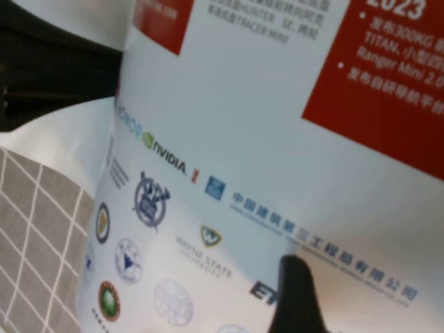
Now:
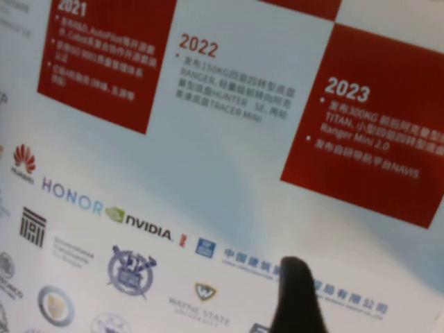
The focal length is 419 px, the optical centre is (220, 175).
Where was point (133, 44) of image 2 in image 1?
out of view
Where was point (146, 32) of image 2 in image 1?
out of view
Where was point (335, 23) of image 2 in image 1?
out of view
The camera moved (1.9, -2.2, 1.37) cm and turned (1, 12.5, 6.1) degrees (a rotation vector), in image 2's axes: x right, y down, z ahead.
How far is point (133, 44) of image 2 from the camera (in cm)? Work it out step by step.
In image 1: out of view, so can't triangulate
Estimated depth ≈ 15.5 cm
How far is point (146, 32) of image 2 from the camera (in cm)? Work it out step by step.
In image 1: out of view, so can't triangulate
Estimated depth ≈ 15.3 cm
